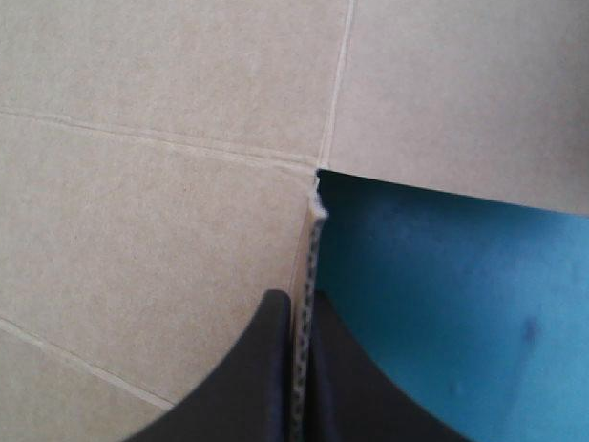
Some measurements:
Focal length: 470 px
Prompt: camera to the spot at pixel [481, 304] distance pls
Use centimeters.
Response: about 19.9 cm

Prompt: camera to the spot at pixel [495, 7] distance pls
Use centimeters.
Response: about 20.2 cm

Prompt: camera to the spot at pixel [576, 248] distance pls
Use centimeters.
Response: about 19.1 cm

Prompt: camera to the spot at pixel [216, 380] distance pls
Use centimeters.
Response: about 8.0 cm

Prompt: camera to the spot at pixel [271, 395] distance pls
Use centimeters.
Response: about 7.5 cm

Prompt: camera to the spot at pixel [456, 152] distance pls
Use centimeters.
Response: about 20.5 cm

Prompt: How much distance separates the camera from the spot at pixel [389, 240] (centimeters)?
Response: about 21.1 cm

